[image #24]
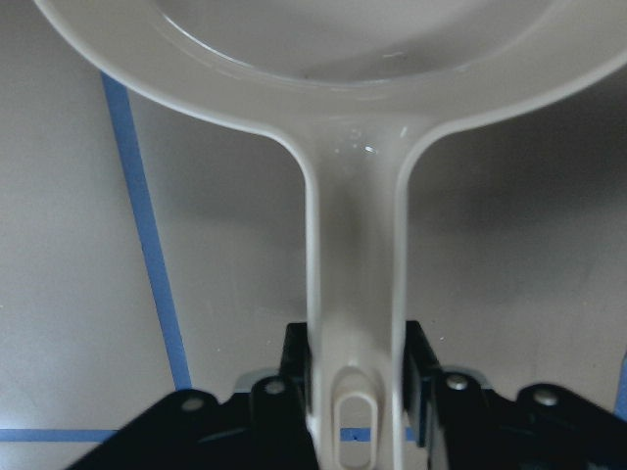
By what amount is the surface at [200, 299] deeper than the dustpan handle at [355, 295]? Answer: approximately 0.072 m
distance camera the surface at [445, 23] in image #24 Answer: approximately 0.176 m
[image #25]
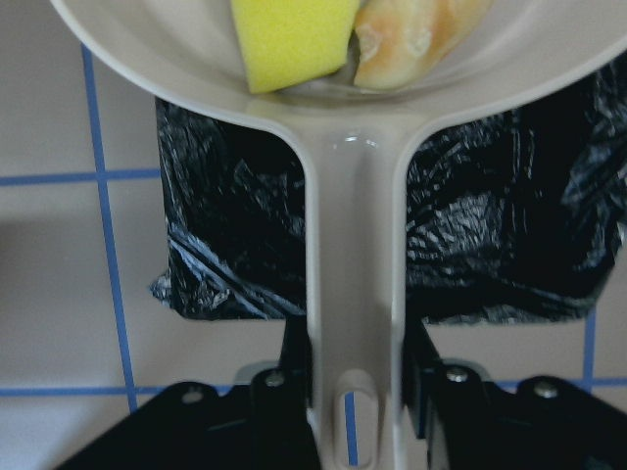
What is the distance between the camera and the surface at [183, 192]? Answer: approximately 0.334 m
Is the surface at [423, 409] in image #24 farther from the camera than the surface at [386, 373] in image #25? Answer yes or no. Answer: no
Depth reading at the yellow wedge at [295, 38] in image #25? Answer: approximately 0.173 m
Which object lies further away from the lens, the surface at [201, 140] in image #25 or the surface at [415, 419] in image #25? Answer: the surface at [201, 140] in image #25
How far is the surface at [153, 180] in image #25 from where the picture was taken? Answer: approximately 0.460 m
